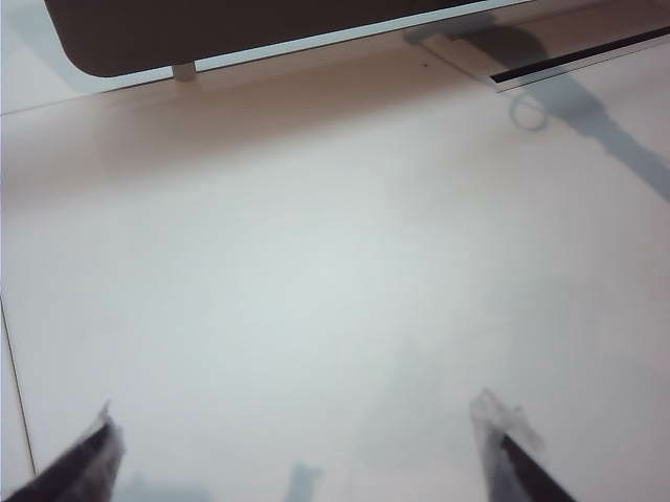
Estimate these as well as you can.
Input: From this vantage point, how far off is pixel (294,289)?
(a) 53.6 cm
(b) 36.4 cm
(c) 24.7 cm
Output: b
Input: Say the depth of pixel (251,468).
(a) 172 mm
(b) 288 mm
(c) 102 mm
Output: b
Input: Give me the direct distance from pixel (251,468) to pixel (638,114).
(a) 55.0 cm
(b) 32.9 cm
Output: a
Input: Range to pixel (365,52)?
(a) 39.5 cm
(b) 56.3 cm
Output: b
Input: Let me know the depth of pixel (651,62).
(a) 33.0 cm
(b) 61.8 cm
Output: b
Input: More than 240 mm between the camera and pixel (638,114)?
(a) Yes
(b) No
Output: a
